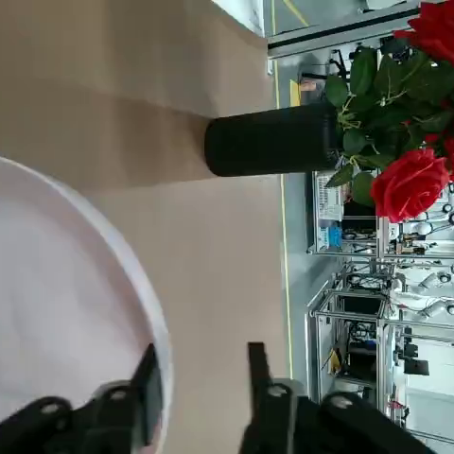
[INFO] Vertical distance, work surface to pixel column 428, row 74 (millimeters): 305
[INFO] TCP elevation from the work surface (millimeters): 215
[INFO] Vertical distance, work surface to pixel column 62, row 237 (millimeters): 162
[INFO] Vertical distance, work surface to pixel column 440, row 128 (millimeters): 319
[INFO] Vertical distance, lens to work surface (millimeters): 294
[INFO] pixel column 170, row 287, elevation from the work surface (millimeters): 0
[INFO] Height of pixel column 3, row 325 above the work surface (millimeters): 115
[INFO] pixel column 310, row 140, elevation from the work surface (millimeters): 165
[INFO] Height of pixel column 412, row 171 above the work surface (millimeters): 288
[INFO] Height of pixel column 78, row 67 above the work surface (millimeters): 0
